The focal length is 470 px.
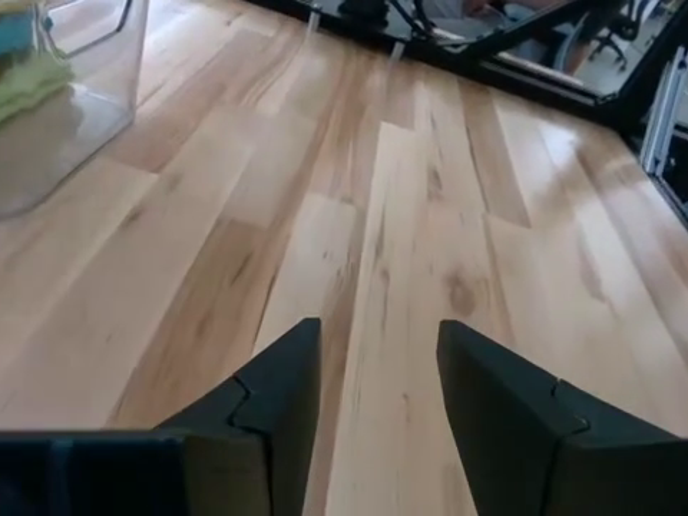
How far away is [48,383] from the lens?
0.178 m

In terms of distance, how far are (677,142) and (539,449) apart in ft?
2.313

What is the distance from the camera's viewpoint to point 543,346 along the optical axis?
273 millimetres

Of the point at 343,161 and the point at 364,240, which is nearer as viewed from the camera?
the point at 364,240

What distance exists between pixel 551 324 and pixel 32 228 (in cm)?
29.6

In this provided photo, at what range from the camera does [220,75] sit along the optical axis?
40.8 centimetres

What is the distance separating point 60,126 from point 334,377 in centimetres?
23.4

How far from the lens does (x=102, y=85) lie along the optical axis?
0.335 meters

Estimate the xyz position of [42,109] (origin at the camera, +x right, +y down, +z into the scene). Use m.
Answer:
(-0.194, -0.095, 0.297)

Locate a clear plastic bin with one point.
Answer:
[58,116]

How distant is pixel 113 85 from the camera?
336mm

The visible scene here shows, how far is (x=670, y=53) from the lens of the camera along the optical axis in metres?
0.537

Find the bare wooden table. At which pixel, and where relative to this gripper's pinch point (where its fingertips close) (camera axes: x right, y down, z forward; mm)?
[459, 215], offset (77, -52, 241)

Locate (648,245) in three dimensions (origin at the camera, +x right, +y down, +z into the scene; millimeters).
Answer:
(266, -11, 402)

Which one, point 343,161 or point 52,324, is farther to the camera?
point 343,161

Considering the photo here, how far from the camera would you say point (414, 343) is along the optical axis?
24.6 centimetres

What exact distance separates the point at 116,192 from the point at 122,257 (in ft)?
0.172

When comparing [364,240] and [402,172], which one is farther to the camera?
[402,172]

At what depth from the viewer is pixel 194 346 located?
0.682 ft
